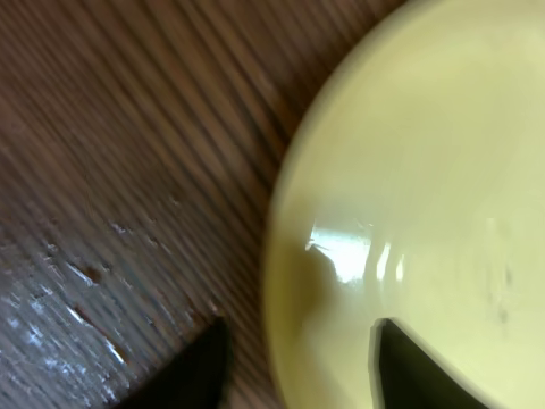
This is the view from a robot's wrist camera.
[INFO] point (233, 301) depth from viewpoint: 12 centimetres
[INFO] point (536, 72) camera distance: 12 centimetres
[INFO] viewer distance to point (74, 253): 12 centimetres
